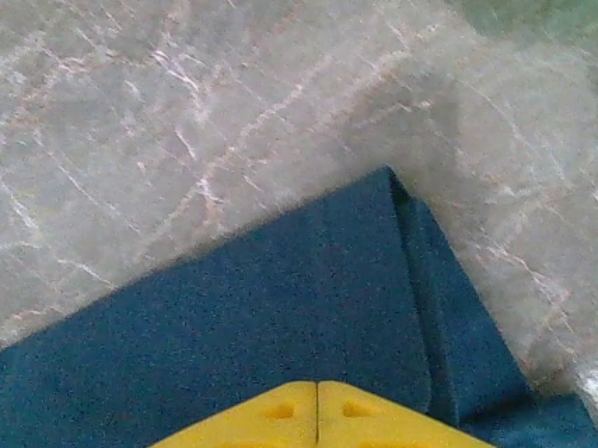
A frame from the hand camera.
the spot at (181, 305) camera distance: 190mm
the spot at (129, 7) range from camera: 175mm
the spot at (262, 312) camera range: 183mm
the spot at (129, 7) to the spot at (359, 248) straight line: 107mm
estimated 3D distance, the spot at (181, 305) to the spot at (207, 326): 12mm
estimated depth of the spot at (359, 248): 172mm
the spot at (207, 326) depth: 188mm
